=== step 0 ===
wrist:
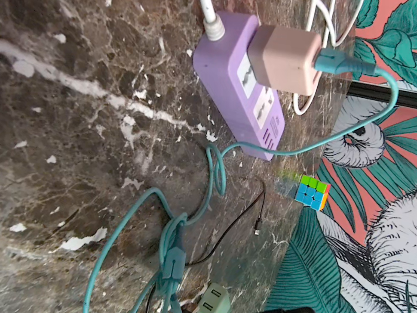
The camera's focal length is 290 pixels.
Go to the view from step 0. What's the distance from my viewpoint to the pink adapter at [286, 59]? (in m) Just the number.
0.196
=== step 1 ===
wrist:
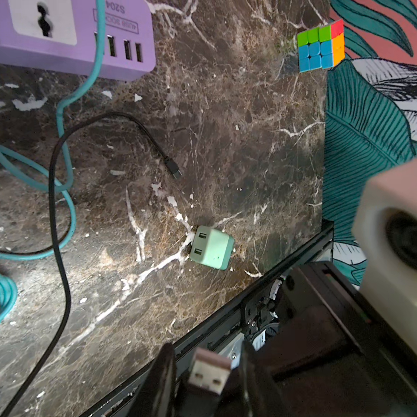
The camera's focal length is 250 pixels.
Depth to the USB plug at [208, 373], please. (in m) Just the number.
0.084
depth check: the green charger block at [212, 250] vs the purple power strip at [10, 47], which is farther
green charger block
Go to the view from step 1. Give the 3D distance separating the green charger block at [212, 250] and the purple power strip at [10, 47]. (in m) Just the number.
0.226
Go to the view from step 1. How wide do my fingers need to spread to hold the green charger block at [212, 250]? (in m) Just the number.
0.049
